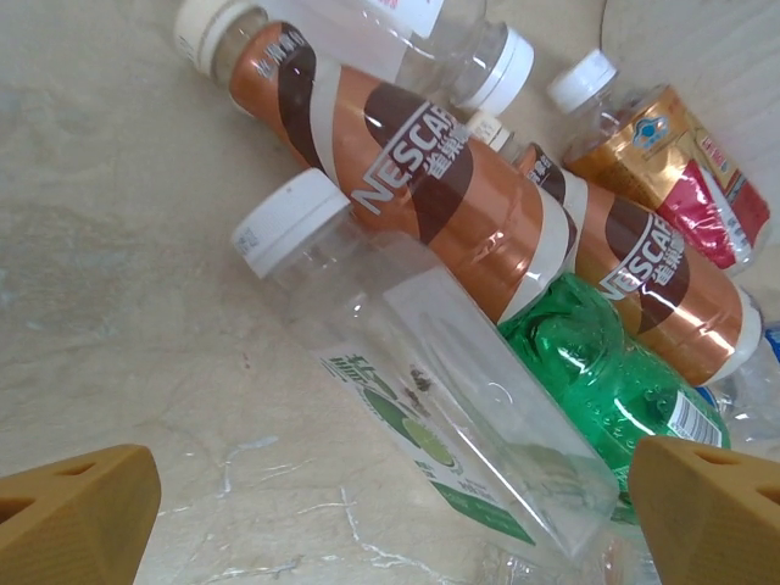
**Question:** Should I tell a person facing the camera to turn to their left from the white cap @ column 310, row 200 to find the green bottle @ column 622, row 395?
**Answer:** yes

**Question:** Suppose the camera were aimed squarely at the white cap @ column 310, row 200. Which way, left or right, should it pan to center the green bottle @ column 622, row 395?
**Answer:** right

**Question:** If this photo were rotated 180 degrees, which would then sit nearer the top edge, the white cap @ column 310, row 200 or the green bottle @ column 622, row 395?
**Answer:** the green bottle

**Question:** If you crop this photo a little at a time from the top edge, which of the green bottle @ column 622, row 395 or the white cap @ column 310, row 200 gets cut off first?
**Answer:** the white cap

